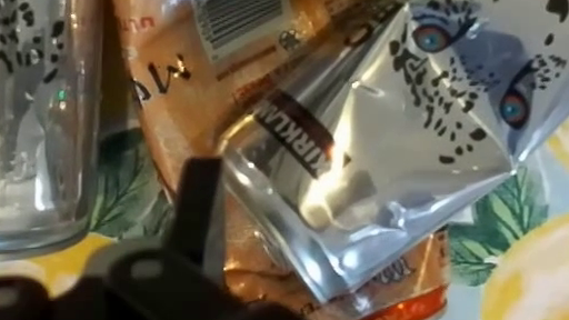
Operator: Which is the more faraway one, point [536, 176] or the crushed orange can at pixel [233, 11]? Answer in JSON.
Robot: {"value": "point [536, 176]"}
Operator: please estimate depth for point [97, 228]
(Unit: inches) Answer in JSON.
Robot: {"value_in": 11.1}
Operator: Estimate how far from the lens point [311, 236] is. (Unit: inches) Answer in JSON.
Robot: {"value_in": 8.3}
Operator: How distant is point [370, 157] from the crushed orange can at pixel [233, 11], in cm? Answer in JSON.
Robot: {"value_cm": 5.9}
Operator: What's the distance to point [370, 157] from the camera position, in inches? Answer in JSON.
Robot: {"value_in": 8.3}
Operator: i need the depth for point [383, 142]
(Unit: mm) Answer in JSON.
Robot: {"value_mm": 211}
